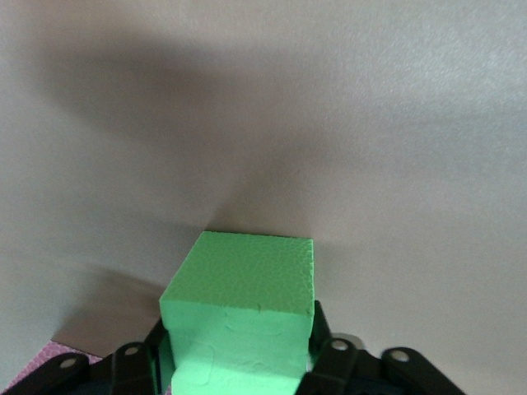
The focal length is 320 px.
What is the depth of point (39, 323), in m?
0.217
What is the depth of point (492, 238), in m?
0.155
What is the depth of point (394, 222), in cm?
15.9
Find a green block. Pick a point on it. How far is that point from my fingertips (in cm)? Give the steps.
Where the fingertips would meet: at (244, 314), depth ≈ 16.4 cm
Green block: at (236, 304), depth ≈ 11.9 cm
Forward = object depth - fingertip depth = 11.9 - 16.4 = -4.5 cm
Right of the fingertips ≈ 0.0 cm
Down from the fingertips ≈ -2.0 cm
Total distance = √(forward² + right² + down²) = √((-4.5)² + 0.0² + (-2.0)²) = 4.9 cm
